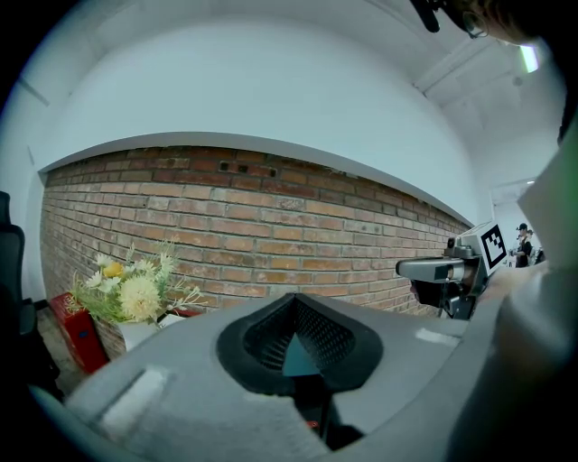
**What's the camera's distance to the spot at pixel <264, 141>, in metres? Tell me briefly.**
From the viewpoint of this photo, the spot at pixel <264, 141> is 0.391 metres away.

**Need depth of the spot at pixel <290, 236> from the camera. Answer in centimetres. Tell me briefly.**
The camera sees the spot at pixel <290, 236> at a depth of 52.5 centimetres.

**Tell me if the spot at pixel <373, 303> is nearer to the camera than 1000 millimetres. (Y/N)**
Y.

